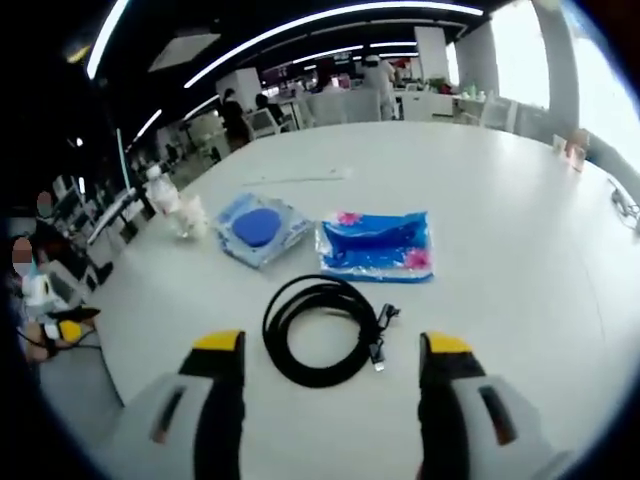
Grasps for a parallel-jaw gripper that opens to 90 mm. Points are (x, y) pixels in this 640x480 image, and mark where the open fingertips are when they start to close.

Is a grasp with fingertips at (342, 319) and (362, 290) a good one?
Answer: Yes

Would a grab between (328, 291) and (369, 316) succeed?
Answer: No

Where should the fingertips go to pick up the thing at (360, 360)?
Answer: [[331, 322], [362, 285]]

